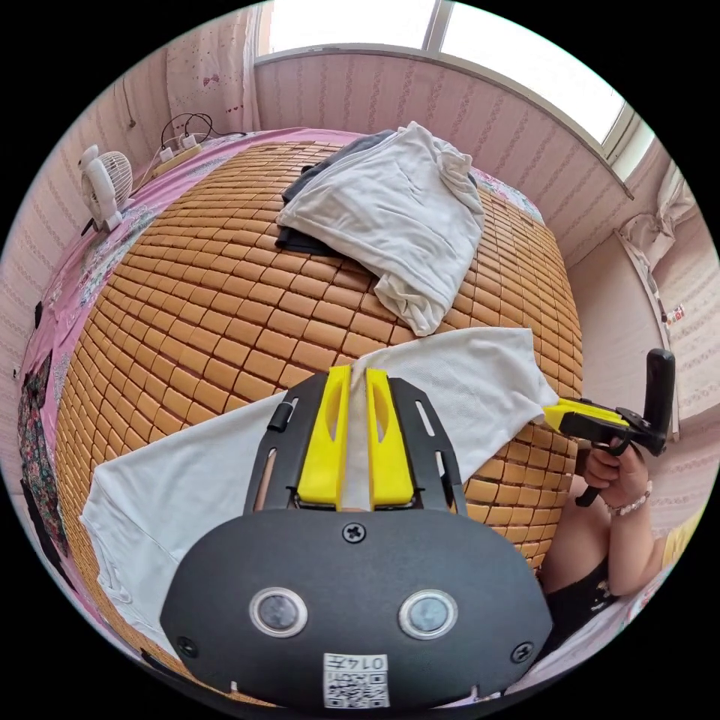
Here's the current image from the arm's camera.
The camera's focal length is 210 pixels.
Find the distance between the spot at <266, 219> and the camera. Answer in cm.
26.5 centimetres
Is the spot at <369, 181> further back in the scene than the spot at <248, 469>?
yes
hey which is further back, the spot at <537, 261> or the spot at <254, 366>
the spot at <537, 261>
Looking at this photo, what's the depth of the spot at <500, 353>, in cm?
23.4 centimetres
What's the range from the camera to the spot at <330, 211>, in cm?
23.2 centimetres
